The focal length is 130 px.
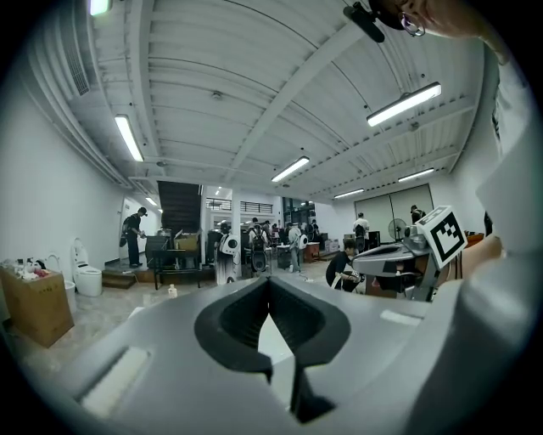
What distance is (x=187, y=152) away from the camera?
7.584ft

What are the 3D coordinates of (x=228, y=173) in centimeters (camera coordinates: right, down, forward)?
(-108.1, -109.0, 322.7)

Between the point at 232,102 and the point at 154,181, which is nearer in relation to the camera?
the point at 232,102

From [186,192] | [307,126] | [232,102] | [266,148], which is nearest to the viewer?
[232,102]

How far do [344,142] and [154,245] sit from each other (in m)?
4.964

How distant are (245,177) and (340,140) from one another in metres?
2.729

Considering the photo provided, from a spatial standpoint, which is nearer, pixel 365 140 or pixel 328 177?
pixel 365 140

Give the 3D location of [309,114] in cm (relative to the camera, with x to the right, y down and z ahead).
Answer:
(61.1, -153.8, 161.2)

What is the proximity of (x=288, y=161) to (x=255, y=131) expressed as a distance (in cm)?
136.2

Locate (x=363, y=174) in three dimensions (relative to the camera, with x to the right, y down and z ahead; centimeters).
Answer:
(311.4, -132.6, 356.2)

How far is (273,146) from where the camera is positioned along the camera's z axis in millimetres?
2446

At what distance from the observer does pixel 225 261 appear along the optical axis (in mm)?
2624

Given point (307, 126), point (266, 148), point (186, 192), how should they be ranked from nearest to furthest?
point (307, 126) < point (266, 148) < point (186, 192)

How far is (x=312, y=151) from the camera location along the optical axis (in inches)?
101.80

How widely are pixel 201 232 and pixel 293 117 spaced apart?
3.537 m

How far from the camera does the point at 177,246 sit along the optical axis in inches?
104.64

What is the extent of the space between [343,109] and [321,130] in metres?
0.547

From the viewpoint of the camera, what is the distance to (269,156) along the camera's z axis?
2802mm

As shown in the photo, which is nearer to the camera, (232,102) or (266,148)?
(232,102)

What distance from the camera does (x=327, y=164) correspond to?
3.001 metres

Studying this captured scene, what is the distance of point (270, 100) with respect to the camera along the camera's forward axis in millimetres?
1395

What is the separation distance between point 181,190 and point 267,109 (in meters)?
3.534

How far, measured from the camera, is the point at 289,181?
4169 mm
